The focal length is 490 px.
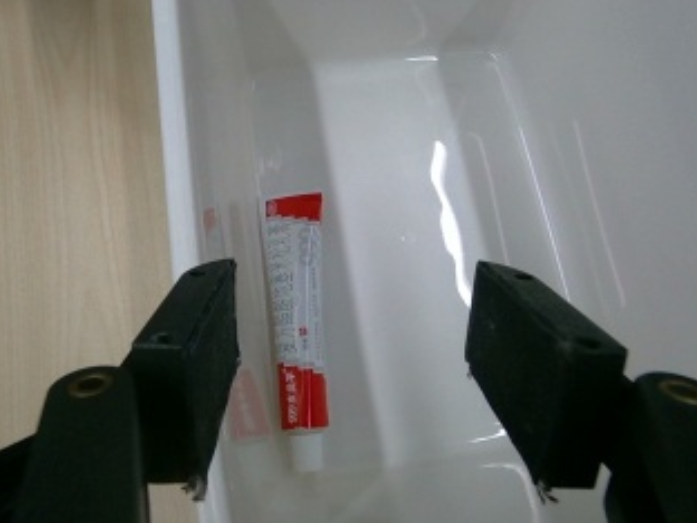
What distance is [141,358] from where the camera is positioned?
0.067 meters

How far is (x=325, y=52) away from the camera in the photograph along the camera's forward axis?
264mm

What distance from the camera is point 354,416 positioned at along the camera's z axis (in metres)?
0.236

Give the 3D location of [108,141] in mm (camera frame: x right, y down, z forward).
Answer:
(-137, -68, 265)

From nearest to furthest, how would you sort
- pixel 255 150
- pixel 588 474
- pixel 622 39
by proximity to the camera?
pixel 588 474, pixel 622 39, pixel 255 150

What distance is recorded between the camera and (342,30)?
25.0 cm

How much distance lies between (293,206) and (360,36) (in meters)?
0.097

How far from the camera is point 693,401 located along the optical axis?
68 mm

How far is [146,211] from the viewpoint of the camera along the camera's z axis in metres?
0.257

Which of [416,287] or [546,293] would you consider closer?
[546,293]

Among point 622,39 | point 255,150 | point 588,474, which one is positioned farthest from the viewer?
point 255,150

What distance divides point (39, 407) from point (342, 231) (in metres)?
0.176

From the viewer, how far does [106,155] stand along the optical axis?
0.263 metres

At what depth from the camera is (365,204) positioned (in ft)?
0.866

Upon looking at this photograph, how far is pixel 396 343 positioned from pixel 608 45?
16.4cm

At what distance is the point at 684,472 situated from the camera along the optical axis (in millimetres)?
56

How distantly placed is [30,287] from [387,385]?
0.629 ft

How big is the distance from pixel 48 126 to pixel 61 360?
135 millimetres

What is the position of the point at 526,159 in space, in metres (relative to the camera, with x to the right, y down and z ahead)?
(0.098, -0.057, 0.279)

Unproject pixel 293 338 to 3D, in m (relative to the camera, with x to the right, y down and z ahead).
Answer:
(-0.027, 0.037, 0.231)

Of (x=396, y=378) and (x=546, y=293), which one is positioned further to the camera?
(x=396, y=378)

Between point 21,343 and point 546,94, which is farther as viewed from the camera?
point 546,94

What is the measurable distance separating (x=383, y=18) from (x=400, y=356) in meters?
0.172
